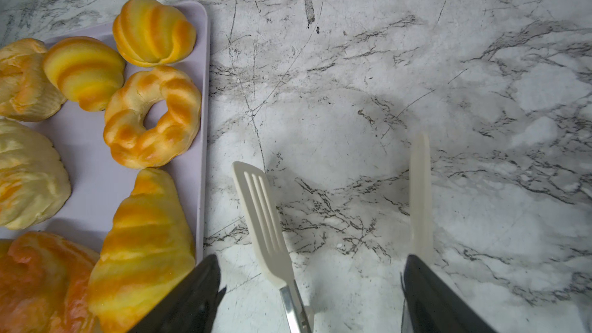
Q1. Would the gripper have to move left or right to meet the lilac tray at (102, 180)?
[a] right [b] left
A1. b

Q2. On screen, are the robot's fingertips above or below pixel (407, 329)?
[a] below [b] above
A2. b

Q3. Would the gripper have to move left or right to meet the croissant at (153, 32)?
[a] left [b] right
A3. a

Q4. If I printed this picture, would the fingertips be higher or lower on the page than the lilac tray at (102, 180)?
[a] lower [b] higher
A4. a

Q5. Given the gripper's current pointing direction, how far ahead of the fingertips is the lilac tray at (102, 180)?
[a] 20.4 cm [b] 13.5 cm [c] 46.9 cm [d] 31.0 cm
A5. b

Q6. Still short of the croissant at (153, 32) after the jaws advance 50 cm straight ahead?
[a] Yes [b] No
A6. b

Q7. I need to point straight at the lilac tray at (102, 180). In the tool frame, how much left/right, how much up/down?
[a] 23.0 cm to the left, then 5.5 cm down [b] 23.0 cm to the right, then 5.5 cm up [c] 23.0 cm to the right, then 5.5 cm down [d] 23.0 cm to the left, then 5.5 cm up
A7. a

